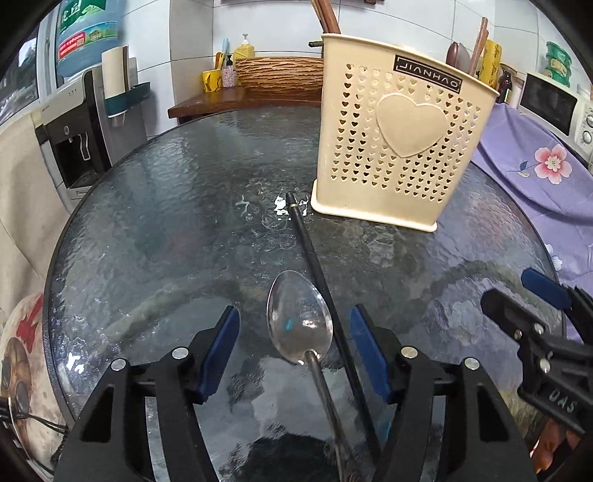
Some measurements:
What's the z-distance of point x=488, y=263 from the camera?
About 7.1 inches
What is the depth value of point x=235, y=327?
About 4.3 inches
Camera-to-point x=420, y=279 range?
About 6.5 inches
i need the depth for point x=240, y=73
About 23.1 inches
What is the depth separation between point x=381, y=374 and point x=480, y=208, the farther of the two?
About 7.3 inches
